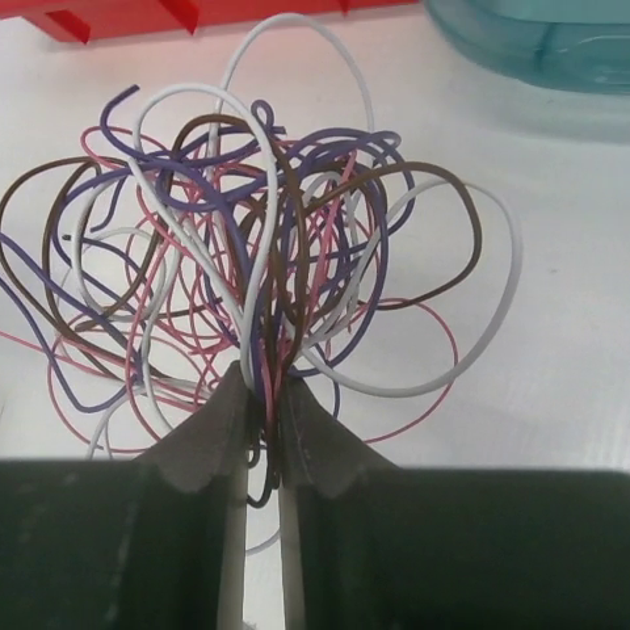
TCP to the teal bin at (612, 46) along tool axis	13.9 cm
the teal bin side relative to gripper (left/right)	Right
